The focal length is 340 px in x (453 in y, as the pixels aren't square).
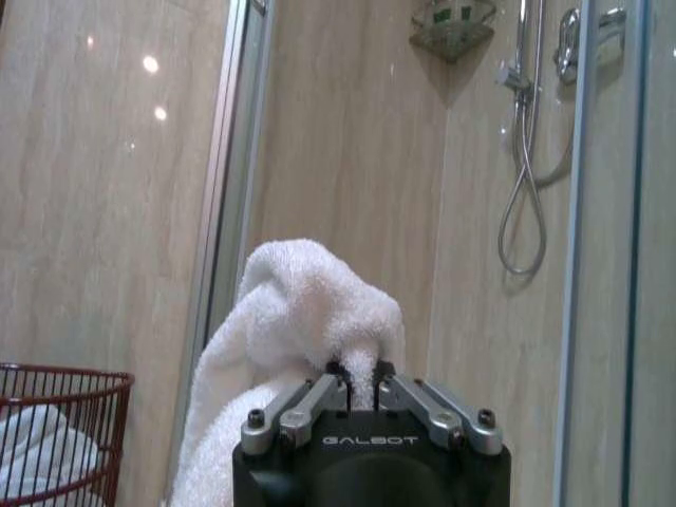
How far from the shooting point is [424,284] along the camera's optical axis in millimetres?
1231

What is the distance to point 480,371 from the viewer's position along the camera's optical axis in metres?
1.014

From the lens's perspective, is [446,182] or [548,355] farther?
[446,182]

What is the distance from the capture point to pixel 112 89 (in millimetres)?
896

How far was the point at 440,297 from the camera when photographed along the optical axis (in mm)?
1199

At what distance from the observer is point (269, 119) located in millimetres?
1018

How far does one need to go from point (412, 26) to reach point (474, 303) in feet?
2.630

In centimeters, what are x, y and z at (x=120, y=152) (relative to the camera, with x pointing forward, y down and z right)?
(89.9, -20.7, -58.0)

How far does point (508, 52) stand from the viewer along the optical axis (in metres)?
1.108

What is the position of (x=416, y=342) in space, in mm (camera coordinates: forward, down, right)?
(1208, 225, 265)

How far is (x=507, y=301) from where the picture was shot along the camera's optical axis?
3.175ft

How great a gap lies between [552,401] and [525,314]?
176mm

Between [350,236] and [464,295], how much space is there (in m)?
0.398

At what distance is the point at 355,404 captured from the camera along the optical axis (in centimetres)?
18.0

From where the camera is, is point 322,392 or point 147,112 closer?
point 322,392

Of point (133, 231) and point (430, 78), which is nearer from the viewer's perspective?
point (133, 231)

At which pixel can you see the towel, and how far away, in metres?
[285, 338], 0.193 metres
